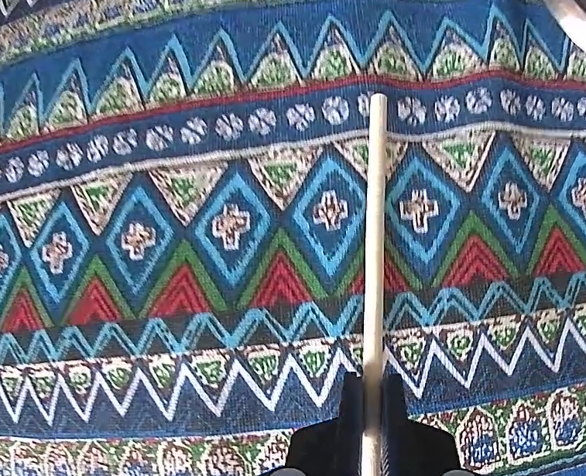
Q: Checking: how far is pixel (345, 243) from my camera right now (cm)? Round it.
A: That's 17 cm.
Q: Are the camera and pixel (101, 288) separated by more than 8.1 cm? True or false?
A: true
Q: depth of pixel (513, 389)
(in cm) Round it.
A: Maybe 16 cm.
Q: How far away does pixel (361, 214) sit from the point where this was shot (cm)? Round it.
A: Approximately 17 cm.
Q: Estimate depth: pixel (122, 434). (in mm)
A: Close to 161 mm.
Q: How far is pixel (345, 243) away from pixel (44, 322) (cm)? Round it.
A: Roughly 13 cm in a straight line.
